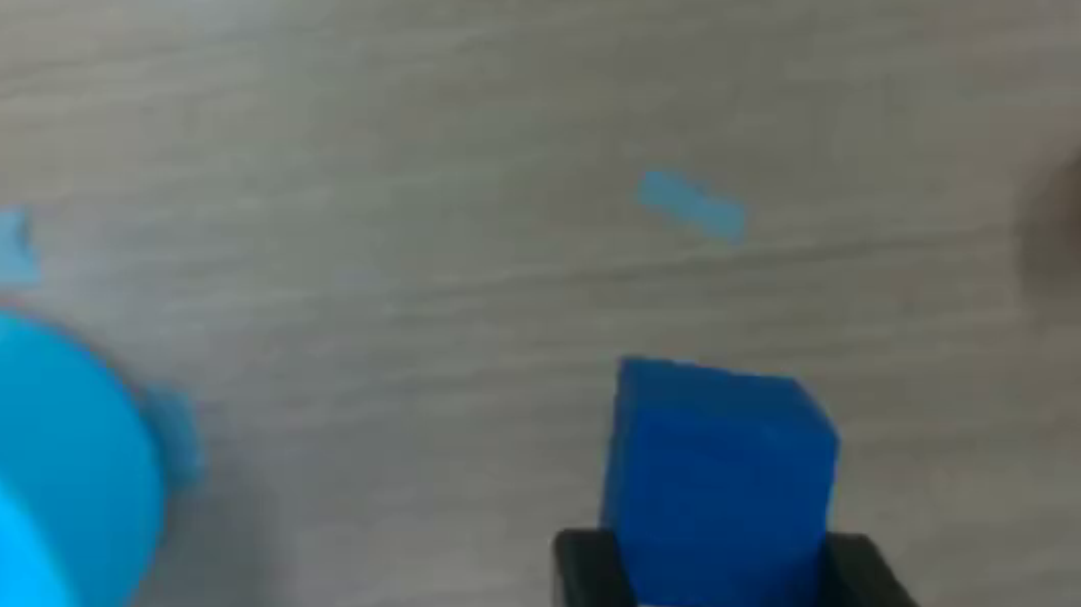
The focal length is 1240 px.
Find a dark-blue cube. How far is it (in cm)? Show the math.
Position in the image: (722, 456)
Edges: (607, 476), (828, 506)
Size in the image = sqrt((828 - 607)**2 + (506 - 476)**2) = 223 px
Real size ~ 2.7 cm
Depth = focal length * real size / size in the image = 1240 * 2.7 / 223 = 15.0 cm
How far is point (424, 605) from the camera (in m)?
0.29
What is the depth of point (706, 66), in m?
0.26
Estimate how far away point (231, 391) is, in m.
0.28
